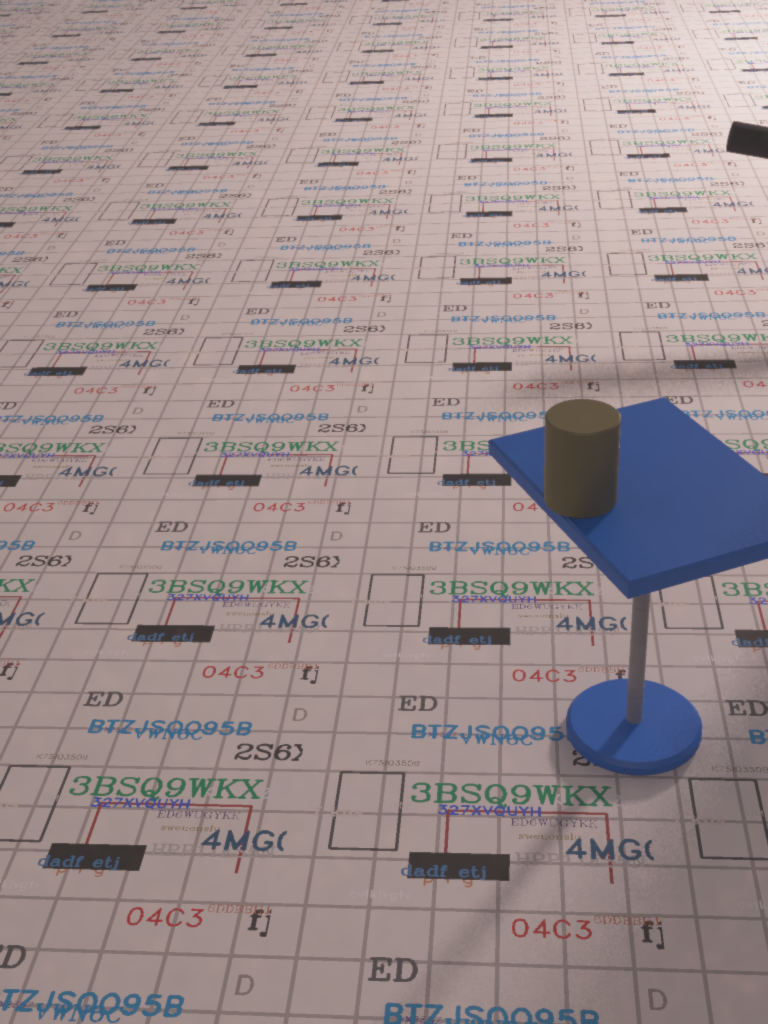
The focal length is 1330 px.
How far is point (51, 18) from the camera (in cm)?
196.6
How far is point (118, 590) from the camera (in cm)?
71.3
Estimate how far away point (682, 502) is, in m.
0.511
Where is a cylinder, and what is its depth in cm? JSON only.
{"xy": [581, 458], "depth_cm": 49.0}
